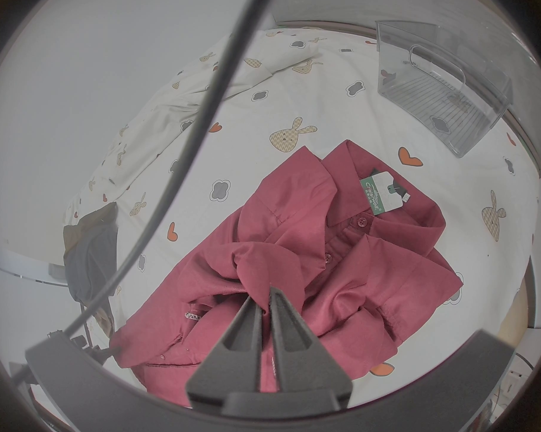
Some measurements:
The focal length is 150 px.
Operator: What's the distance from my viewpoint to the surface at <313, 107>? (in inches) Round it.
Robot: 10
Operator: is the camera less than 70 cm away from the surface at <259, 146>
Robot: yes
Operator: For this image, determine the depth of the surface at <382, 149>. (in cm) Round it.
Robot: 19
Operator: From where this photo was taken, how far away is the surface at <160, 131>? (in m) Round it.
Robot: 0.38
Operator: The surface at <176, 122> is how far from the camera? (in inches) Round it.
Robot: 15
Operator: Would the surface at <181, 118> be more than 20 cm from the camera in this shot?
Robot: yes
